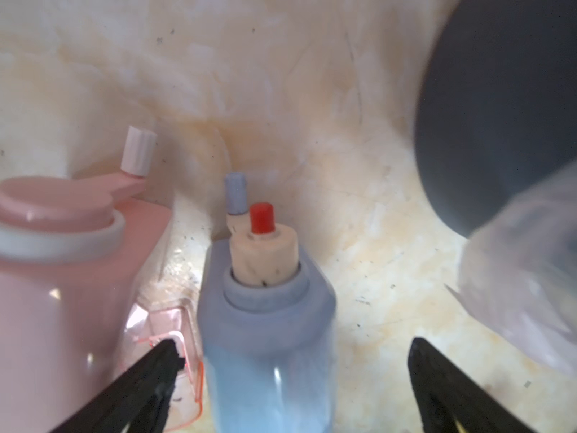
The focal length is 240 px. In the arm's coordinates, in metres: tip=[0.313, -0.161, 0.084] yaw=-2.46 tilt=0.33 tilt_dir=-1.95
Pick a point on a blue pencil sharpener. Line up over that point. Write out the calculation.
Blue pencil sharpener: pixel (263, 337)
Where the gripper would land: (291, 351)
Offset right in the image ≈ -0.013 m
Offset up in the image ≈ 0.018 m
Image right, in the arm's axes = (cos(yaw), sin(yaw)) = (cos(-2.46), sin(-2.46)) = (-0.777, -0.630)
Image up, in the arm's axes = (-sin(yaw), cos(yaw)) = (0.630, -0.777)
Move = offset right * image right + offset up * image up = -0.013 * (-0.777, -0.630) + 0.018 * (0.630, -0.777) = (0.021, -0.006) m
Target = tip + move = (0.313, -0.161) + (0.021, -0.006) = (0.334, -0.167) m
Length of the move = sqrt(0.021^2 + (-0.006)^2) = 0.022 m
Lined up before moving (within 0.02 m)? 0.022 >= 0.02, so no
